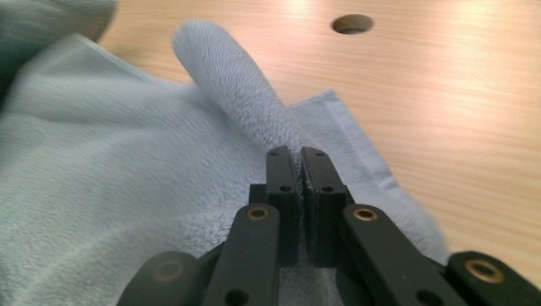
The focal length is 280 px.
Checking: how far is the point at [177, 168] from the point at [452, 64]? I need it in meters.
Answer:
0.266 m
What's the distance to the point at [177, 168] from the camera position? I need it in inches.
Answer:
8.2 in
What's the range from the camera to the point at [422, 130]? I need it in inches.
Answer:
8.6 in
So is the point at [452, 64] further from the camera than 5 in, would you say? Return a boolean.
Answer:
true
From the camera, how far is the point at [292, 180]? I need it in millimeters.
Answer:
91 mm
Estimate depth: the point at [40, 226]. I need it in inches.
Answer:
7.7 in
